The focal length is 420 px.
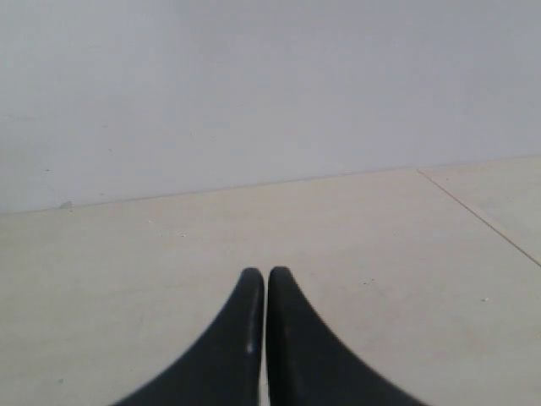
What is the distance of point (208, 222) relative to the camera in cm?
57.6

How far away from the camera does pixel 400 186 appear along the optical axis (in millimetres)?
642

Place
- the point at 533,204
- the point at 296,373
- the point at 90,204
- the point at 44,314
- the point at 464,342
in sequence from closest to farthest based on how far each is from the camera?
1. the point at 296,373
2. the point at 464,342
3. the point at 44,314
4. the point at 533,204
5. the point at 90,204

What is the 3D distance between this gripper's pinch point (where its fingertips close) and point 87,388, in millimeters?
291

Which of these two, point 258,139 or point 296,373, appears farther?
point 258,139

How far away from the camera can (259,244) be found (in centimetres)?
51.7

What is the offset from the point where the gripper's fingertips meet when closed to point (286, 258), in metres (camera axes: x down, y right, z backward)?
(0.054, 0.021, -0.364)

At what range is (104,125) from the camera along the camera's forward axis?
1.988ft

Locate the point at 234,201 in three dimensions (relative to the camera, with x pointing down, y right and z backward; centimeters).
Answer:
(2.6, -5.3, -63.1)

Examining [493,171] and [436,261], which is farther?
[493,171]

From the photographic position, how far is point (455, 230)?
1.692 feet

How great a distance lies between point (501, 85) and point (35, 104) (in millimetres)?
692

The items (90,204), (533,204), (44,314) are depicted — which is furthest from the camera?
(90,204)

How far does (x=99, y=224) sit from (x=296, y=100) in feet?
1.104

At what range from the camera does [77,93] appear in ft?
1.909

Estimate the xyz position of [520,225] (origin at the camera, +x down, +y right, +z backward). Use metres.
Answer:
(0.050, 0.309, -0.518)

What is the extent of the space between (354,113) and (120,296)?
0.422 metres

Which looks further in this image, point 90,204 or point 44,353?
point 90,204

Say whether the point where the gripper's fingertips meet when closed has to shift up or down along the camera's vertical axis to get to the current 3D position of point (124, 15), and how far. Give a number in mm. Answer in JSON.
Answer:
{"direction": "up", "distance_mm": 251}

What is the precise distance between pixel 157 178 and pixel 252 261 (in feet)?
0.825

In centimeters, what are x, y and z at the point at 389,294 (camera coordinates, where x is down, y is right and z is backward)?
(10.9, 11.8, -41.4)

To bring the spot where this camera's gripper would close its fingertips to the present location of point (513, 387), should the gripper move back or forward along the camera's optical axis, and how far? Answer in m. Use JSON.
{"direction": "forward", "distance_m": 0.190}

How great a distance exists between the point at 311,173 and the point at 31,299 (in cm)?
42.6

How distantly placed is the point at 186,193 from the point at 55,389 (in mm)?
366

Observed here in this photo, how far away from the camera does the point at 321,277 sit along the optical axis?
44.7cm

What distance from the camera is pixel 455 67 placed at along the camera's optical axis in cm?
63.3

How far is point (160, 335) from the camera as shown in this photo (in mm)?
385
